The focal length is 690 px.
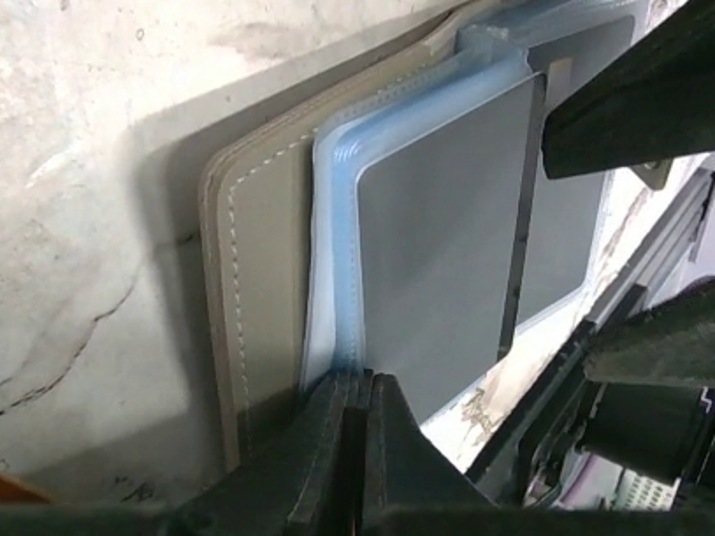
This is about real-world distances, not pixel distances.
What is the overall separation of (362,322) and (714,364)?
0.07m

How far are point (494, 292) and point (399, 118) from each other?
6.8 centimetres

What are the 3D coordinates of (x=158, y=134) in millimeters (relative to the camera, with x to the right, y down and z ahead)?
(-27, -18, 95)

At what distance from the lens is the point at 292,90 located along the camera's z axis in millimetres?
114

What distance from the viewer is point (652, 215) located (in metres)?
0.44

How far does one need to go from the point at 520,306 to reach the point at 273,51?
11.1 centimetres

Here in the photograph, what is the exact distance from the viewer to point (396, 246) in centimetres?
13.2

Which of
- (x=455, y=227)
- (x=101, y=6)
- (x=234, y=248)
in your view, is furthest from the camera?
(x=455, y=227)

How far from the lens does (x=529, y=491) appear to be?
351 mm

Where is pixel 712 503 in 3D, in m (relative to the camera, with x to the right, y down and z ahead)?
(0.185, 0.123, 0.343)

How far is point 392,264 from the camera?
0.13 m

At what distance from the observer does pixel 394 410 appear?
11.6cm

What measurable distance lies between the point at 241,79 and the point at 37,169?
34 mm

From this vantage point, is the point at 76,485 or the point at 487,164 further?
the point at 487,164

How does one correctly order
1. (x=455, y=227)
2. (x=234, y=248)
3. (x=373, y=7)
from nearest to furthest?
1. (x=234, y=248)
2. (x=373, y=7)
3. (x=455, y=227)

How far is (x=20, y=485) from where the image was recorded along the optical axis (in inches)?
3.38

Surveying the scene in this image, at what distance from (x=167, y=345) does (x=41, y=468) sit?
2.5cm

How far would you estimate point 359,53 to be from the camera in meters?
0.13

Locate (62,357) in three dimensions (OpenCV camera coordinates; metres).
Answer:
(-0.039, 0.012, 0.093)

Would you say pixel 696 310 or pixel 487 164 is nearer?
pixel 696 310

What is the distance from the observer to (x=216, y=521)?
0.07 metres

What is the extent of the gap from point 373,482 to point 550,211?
11.4 centimetres
